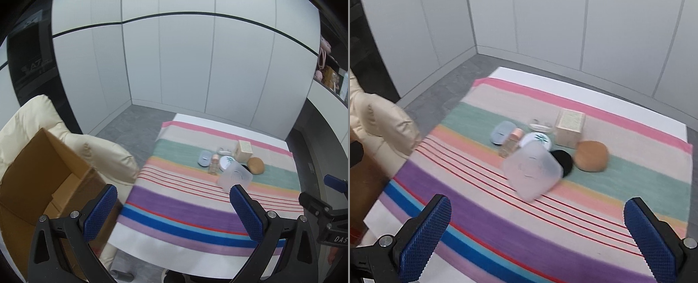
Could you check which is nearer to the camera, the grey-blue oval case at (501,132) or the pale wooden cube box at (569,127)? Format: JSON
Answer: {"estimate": "pale wooden cube box"}
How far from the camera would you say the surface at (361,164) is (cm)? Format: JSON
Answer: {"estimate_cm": 29.6}
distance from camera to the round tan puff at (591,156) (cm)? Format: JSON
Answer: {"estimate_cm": 35.1}
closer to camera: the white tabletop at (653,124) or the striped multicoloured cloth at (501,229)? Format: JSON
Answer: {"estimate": "striped multicoloured cloth"}
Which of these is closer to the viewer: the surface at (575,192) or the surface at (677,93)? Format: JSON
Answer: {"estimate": "surface at (575,192)"}
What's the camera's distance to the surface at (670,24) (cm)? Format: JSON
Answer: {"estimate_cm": 66.0}
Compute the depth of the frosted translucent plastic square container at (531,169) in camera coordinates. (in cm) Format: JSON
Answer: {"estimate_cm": 32.4}
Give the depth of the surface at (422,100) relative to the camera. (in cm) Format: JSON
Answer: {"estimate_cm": 126.2}
